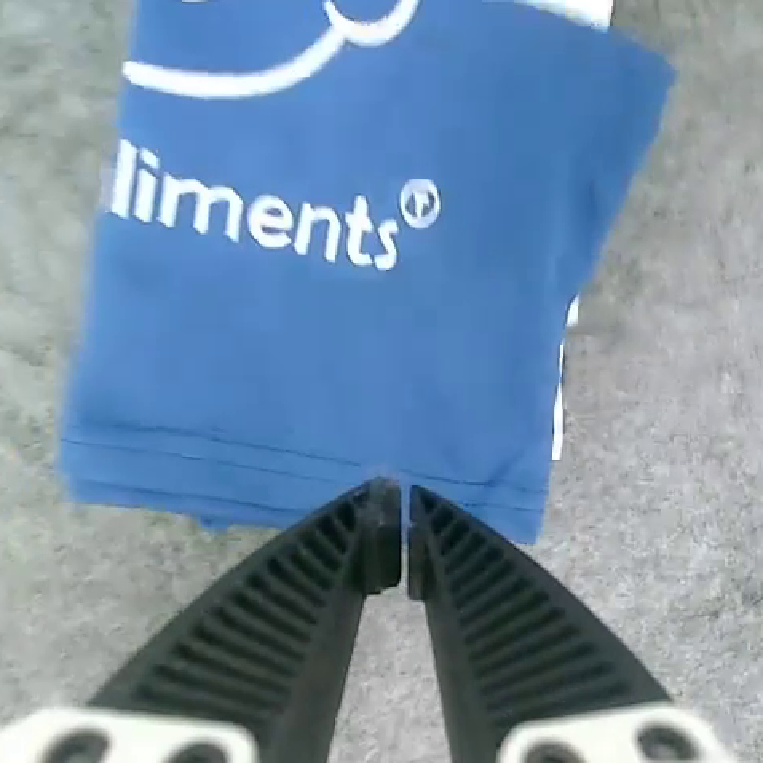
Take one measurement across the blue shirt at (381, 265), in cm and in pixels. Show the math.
Real size ~ 13.4 cm
Endpoints: (100, 217), (572, 298)
Apparent size = sqrt((572 - 100)**2 + (298 - 217)**2) = 479 px
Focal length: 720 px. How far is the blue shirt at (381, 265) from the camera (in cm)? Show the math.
Depth = focal length * real size / apparent size = 720 * 13.4 / 479 = 20.1 cm
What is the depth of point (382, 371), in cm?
21.2
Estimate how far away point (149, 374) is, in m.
0.20
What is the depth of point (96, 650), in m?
0.26
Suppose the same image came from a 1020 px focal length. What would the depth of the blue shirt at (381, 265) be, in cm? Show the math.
Depth = focal length * real size / apparent size = 1020 * 13.4 / 479 = 28.5 cm
